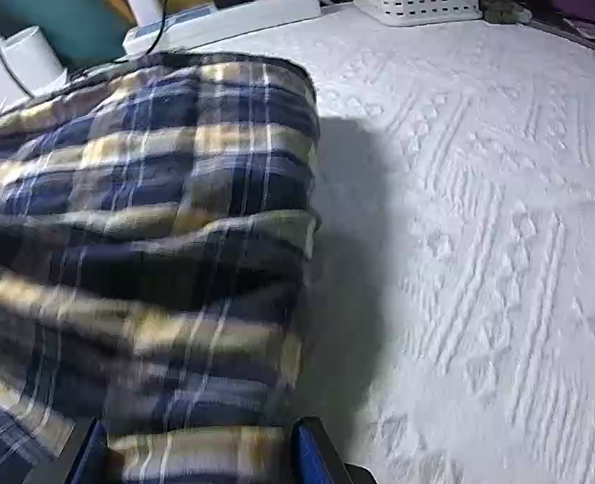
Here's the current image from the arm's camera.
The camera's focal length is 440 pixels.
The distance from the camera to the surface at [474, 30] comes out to 31.3 centimetres.
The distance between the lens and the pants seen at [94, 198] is 14.0 centimetres.
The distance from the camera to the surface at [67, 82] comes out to 37.7 centimetres.
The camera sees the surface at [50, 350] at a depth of 11.8 centimetres.
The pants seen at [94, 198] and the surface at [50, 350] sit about 5.4 centimetres from each other.
